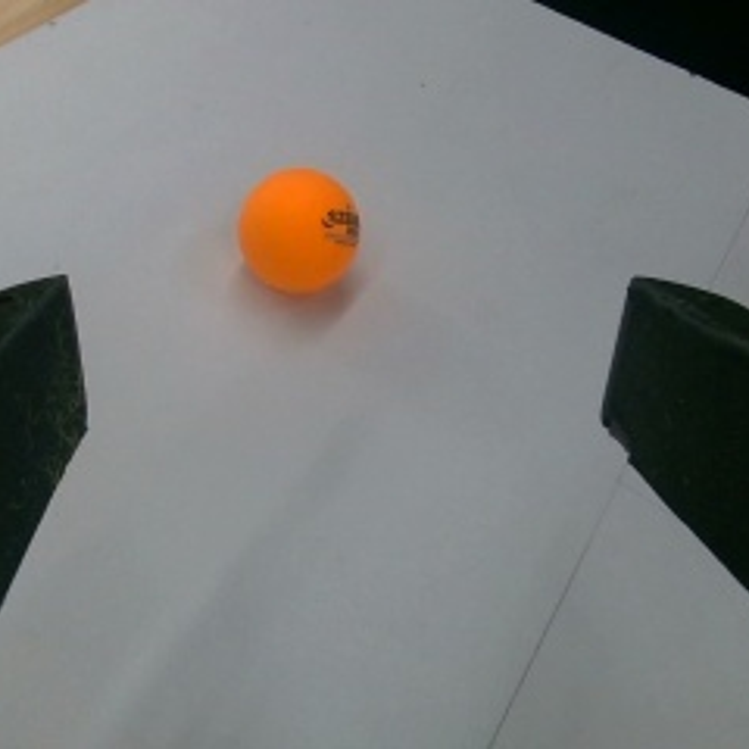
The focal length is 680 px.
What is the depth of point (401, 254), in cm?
25.1
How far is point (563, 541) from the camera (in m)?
0.196
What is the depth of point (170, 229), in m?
0.244
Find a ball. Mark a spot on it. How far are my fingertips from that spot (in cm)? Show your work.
Where the fingertips would meet: pixel (331, 345), depth ≈ 10.8 cm
Ball: pixel (301, 232), depth ≈ 20.4 cm
Forward = object depth − fingertip depth = 20.4 − 10.8 = 9.6 cm
Right of the fingertips ≈ -0.5 cm
Down from the fingertips ≈ -3.8 cm
Distance = √(forward² + right² + down²) = √(9.6² + (-0.5)² + (-3.8)²) = 10.3 cm
